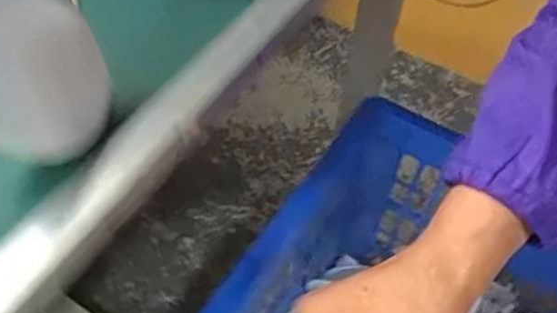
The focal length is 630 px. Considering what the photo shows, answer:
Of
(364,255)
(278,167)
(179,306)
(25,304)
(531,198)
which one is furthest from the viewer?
(278,167)

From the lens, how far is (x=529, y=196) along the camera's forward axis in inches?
12.44

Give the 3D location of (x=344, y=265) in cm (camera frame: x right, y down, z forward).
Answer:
(10.1, 16.7, 98.4)

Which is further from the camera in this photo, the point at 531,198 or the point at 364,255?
the point at 364,255

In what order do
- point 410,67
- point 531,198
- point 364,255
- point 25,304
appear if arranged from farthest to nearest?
point 410,67
point 364,255
point 531,198
point 25,304

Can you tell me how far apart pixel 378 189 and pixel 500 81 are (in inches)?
19.68

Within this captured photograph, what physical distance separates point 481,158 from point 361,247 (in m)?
0.63

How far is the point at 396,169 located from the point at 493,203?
48.3cm

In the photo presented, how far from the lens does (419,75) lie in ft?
4.51

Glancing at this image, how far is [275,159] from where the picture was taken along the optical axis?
1.24m

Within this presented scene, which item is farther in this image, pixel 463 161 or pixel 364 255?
pixel 364 255

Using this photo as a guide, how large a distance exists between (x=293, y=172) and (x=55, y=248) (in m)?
1.00

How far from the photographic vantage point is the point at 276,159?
4.076 ft

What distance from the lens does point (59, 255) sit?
24.5cm

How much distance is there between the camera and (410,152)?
0.76m

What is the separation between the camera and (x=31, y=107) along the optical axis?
25.0cm

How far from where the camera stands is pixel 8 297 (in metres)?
0.23

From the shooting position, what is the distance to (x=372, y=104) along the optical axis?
729 mm

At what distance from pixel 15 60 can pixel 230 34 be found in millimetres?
115

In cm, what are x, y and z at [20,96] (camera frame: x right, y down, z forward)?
(-10.3, -2.4, 24.7)

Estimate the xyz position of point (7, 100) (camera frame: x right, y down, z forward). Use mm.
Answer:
(-107, -22, 243)

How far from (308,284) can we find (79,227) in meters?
0.66

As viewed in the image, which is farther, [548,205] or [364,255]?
[364,255]
